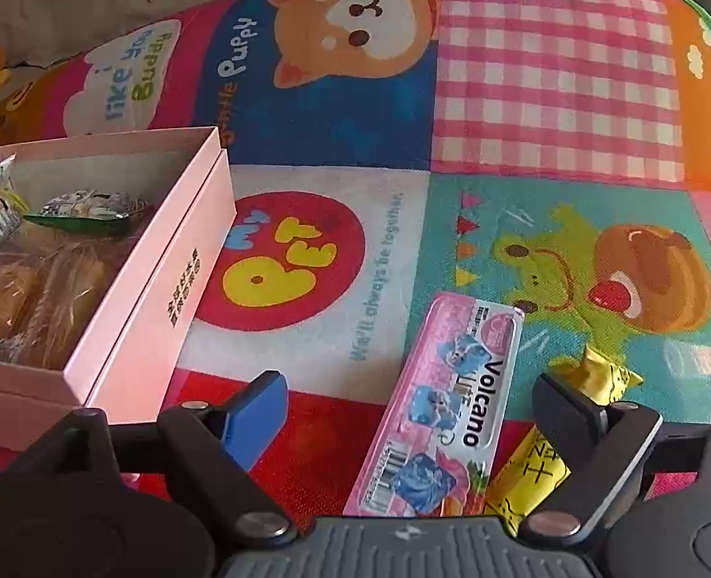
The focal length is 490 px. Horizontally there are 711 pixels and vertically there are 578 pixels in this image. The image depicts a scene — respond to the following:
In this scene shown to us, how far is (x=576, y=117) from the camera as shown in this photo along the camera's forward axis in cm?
32.7

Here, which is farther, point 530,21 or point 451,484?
point 530,21

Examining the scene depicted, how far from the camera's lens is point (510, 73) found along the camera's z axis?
0.334 metres

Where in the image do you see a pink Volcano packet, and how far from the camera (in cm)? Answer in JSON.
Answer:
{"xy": [442, 418], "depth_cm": 18.5}

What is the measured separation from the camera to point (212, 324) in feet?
0.845

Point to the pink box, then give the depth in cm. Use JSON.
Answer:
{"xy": [164, 279], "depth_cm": 22.5}

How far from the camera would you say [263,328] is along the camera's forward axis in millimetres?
255

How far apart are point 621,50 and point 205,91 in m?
0.343

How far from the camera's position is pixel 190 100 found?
0.384 m

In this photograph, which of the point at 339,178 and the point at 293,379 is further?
the point at 339,178

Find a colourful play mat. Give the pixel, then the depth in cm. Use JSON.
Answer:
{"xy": [555, 79], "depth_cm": 32.8}

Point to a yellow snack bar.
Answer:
(542, 451)

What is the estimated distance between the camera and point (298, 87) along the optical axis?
14.37 inches

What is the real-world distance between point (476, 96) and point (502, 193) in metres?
0.079

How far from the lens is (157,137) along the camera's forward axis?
0.289 metres

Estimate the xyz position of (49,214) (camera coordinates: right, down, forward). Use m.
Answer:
(-0.193, -0.043, 0.265)

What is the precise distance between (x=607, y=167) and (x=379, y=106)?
0.177 m

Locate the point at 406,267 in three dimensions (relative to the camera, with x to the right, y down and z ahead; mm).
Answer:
(30, -13, 287)

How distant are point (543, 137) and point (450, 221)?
0.337 ft

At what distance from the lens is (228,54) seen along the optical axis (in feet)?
1.244

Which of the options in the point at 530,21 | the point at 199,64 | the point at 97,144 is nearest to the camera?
the point at 97,144
